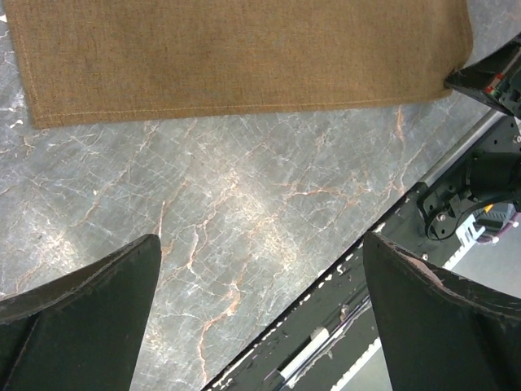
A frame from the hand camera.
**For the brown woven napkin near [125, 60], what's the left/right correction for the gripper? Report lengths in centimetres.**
left 11.1 centimetres

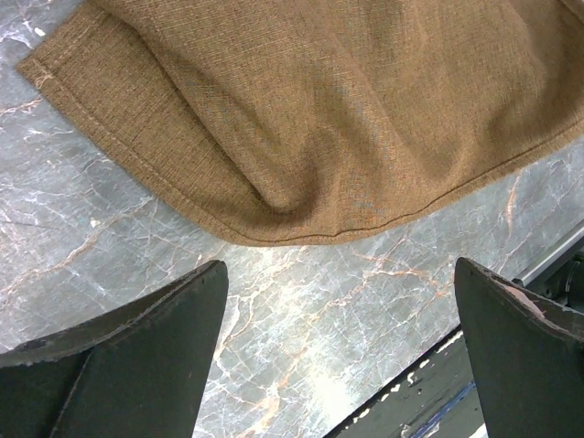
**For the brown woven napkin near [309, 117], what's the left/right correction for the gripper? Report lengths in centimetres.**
left 1.8 centimetres

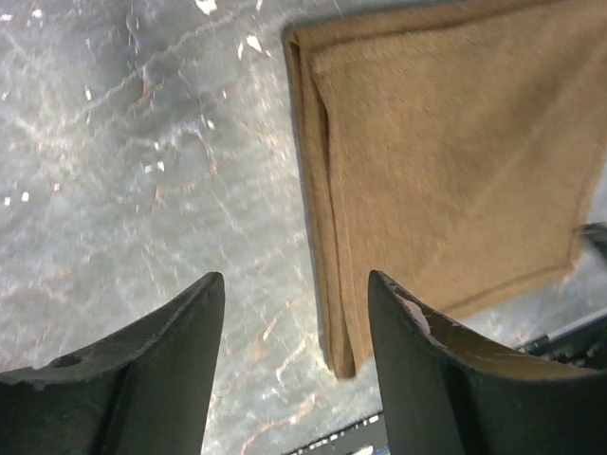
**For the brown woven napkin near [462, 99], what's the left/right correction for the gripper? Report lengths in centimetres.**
right 9.7 centimetres

